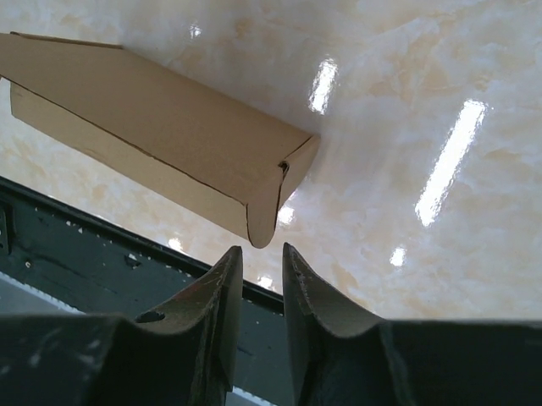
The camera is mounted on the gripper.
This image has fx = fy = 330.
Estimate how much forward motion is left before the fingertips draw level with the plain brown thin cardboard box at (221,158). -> 0.037 m
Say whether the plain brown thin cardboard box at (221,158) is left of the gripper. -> Yes
